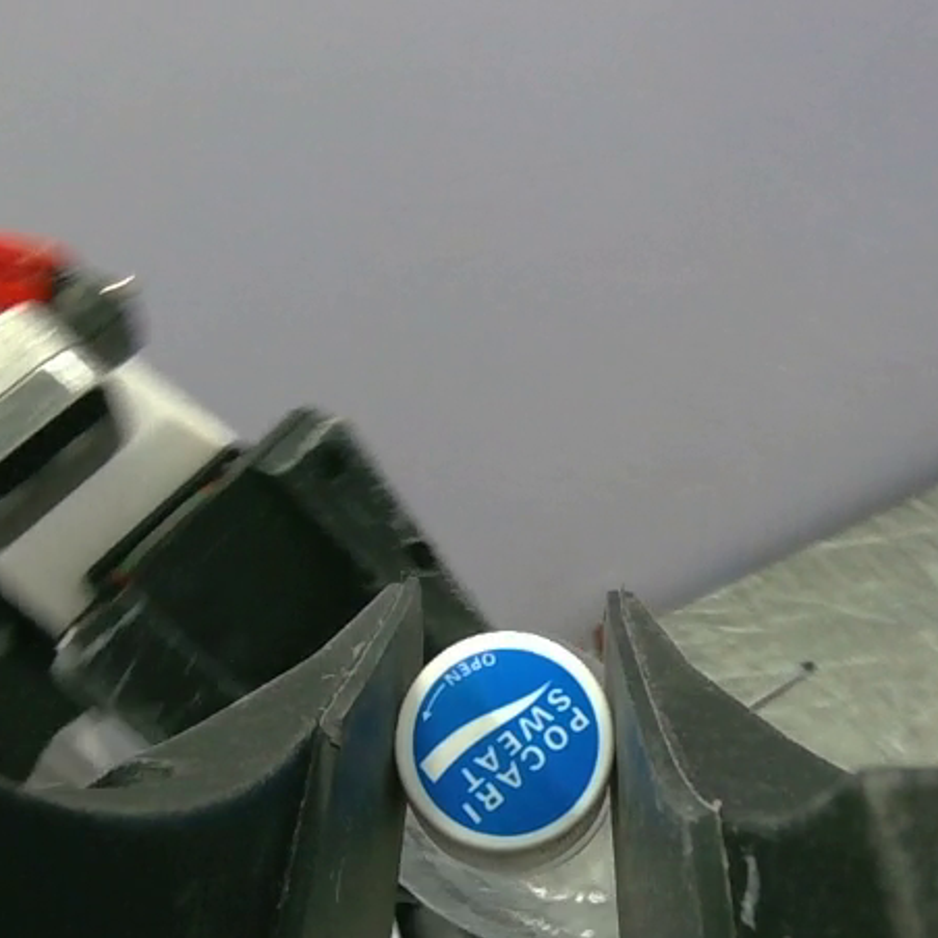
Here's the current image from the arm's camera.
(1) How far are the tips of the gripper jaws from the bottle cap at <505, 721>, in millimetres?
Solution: Close to 29 millimetres.
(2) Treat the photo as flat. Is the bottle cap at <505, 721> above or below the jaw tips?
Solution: The bottle cap at <505, 721> appears below the jaw tips in the photo.
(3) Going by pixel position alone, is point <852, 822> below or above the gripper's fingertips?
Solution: Point <852, 822> appears below the gripper's fingertips in the shot.
